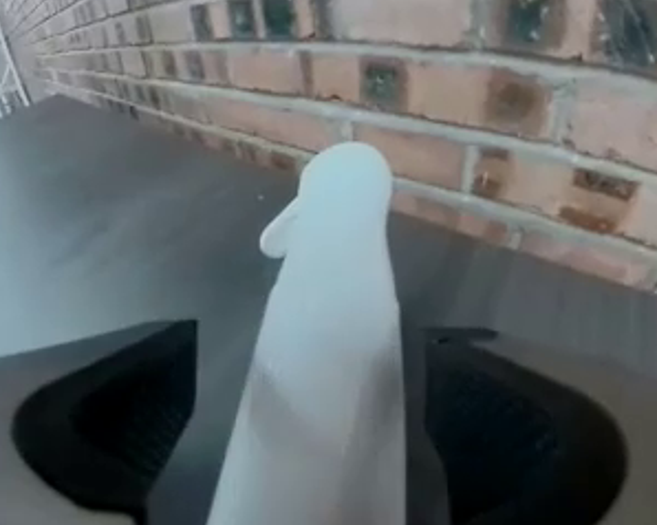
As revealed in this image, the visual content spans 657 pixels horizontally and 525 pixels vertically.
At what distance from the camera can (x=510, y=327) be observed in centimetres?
17.3

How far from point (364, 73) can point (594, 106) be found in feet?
0.599

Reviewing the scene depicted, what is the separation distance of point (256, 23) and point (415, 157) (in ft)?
0.713

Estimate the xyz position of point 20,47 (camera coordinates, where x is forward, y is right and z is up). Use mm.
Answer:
(1213, -1858, 1134)

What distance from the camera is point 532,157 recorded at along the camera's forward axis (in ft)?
0.738

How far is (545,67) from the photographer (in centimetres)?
17.4

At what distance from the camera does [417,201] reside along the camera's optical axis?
12.63 inches

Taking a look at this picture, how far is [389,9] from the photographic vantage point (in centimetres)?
20.1

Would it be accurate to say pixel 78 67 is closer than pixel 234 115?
No

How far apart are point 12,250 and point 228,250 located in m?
0.215

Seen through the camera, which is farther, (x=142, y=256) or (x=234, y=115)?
(x=234, y=115)

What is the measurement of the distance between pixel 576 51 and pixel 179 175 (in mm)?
343

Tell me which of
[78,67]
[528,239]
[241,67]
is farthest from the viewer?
[78,67]

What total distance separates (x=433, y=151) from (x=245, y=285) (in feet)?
0.630

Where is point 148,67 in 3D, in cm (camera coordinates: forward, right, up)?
(46.1, -32.0, 32.6)

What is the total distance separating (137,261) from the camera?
22.3cm

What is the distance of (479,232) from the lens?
0.302m

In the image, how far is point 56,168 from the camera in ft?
1.085

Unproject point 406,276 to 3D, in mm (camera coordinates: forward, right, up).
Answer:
(204, 47, -10)

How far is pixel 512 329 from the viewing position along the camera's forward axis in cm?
17.2

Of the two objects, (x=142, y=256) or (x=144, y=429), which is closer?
(x=144, y=429)

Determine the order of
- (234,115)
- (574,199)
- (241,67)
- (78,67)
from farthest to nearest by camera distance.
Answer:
1. (78,67)
2. (234,115)
3. (241,67)
4. (574,199)

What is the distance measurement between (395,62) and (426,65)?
0.088 ft
